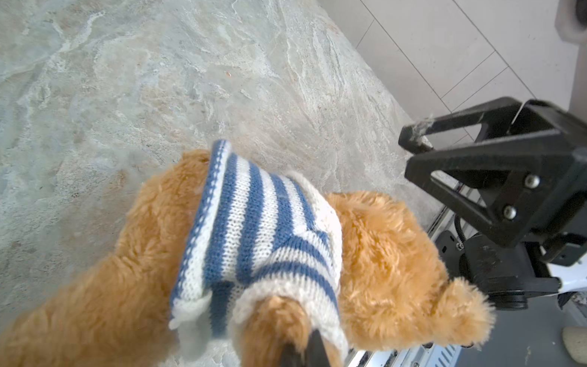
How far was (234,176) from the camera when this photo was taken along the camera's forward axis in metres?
0.121

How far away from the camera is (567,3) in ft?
0.428

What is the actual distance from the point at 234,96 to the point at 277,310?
37.6 centimetres

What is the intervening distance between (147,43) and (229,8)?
0.181 metres

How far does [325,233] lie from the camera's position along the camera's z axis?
0.129 metres

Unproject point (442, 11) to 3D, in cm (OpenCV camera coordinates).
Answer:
(30.3, -32.5, 51.7)

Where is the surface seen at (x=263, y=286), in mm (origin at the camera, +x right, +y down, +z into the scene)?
(-11, 35, 90)

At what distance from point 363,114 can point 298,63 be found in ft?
0.525

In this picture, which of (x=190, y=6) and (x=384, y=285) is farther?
(x=190, y=6)

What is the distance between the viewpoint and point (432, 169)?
164mm

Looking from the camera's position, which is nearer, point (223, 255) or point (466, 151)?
point (223, 255)

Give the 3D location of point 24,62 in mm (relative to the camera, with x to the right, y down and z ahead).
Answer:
(-312, -131, 312)

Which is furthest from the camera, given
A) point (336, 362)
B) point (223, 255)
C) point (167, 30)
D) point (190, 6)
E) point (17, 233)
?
point (190, 6)

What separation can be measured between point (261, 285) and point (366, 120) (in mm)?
478

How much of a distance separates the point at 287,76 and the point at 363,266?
404mm

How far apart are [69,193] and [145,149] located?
0.087 m

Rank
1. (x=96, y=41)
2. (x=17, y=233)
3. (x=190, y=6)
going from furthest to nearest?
(x=190, y=6) → (x=96, y=41) → (x=17, y=233)

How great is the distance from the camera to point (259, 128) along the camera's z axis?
1.314 feet

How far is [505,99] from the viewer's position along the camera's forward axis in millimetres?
183

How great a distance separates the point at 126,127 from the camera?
323 millimetres

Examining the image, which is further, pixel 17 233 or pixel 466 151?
pixel 17 233

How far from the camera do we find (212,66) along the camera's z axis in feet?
1.368

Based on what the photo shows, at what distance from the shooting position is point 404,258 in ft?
0.490
